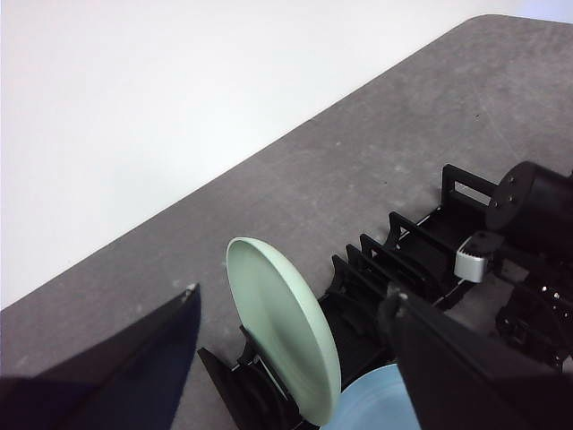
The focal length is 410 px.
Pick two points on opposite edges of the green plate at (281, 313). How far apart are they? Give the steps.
Real span ≈ 18.7 cm
Edge pixels: (236, 238), (335, 406)
Span in the image = √((335 - 236)² + (406 - 238)²) = 195 px
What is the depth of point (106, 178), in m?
0.723
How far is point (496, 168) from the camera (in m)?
0.643
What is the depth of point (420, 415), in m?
0.107
